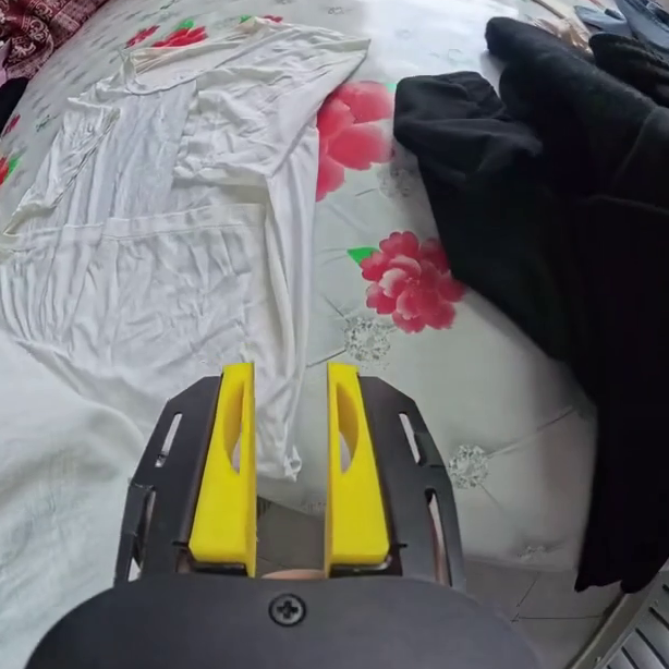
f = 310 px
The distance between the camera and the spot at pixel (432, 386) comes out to 0.226 m.
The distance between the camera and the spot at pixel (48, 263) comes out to 0.298 m.
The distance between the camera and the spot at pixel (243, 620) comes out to 0.035 m.
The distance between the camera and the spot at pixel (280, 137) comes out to 0.271 m.
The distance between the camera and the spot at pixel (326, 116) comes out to 0.285 m.
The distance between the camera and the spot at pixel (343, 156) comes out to 0.273 m.
